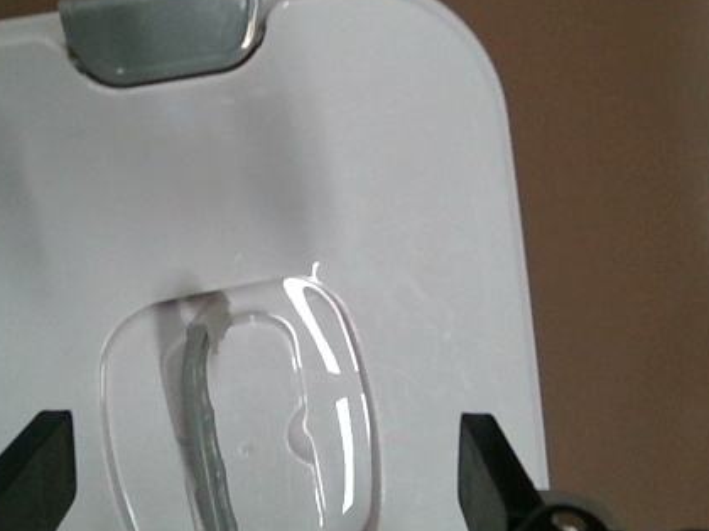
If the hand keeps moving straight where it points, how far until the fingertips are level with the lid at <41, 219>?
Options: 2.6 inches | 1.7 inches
2.6 inches
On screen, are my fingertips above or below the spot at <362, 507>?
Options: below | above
above
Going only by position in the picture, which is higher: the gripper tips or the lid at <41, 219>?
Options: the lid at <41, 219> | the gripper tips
the lid at <41, 219>
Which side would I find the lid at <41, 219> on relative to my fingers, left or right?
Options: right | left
left
